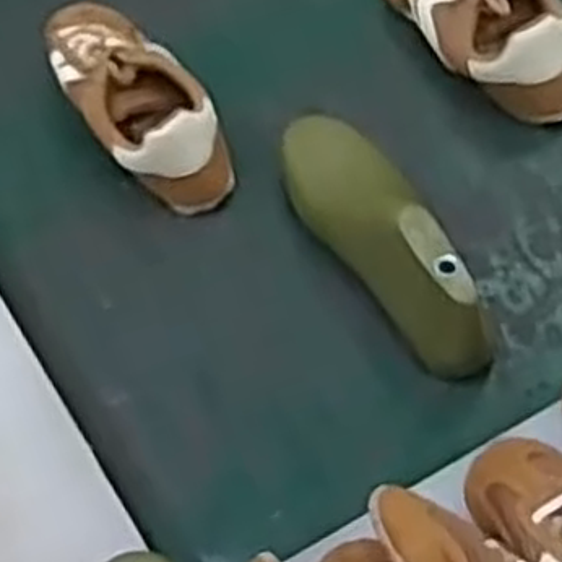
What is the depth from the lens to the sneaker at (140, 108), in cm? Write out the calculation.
Edge pixels: (51, 15), (231, 195)
True size across the view ≈ 18.6 cm
Size in the image = √((231 - 51)² + (195 - 15)²) = 255 px
Focal length ≈ 1140 px
Distance = focal length · true size / size in the image = 1140 · 18.6 / 255 = 83.2 cm
